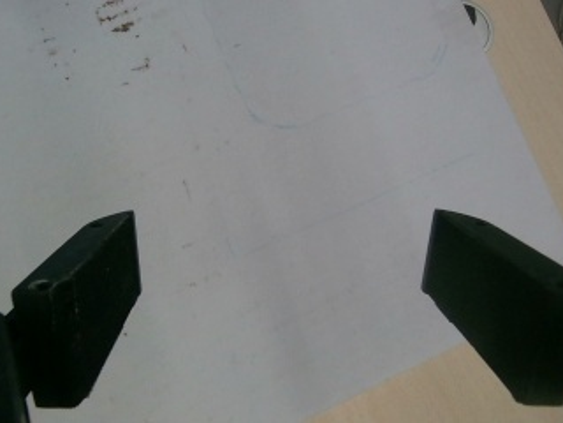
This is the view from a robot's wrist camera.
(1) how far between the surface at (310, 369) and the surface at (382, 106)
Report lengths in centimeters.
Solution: approx. 20.4 cm
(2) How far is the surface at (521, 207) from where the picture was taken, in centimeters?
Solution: approx. 31.8 cm
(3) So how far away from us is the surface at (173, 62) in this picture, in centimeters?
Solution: approx. 27.6 cm
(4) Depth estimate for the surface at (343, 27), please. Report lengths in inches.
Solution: approx. 12.0 in
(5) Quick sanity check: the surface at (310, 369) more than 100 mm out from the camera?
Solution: yes
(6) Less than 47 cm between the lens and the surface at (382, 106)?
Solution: yes
